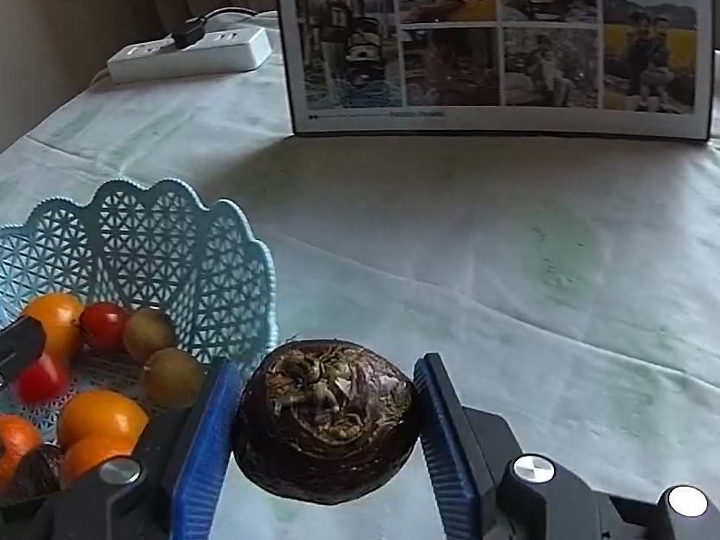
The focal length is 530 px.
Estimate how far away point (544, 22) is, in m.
0.29
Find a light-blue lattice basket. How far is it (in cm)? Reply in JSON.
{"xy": [142, 247], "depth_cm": 26.8}
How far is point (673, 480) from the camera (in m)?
0.15
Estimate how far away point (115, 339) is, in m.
0.23
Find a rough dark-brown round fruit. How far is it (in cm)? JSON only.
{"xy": [329, 418], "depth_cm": 10.3}
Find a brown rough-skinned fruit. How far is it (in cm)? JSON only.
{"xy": [37, 476], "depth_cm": 16.3}
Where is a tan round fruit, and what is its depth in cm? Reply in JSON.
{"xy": [170, 379], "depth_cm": 20.9}
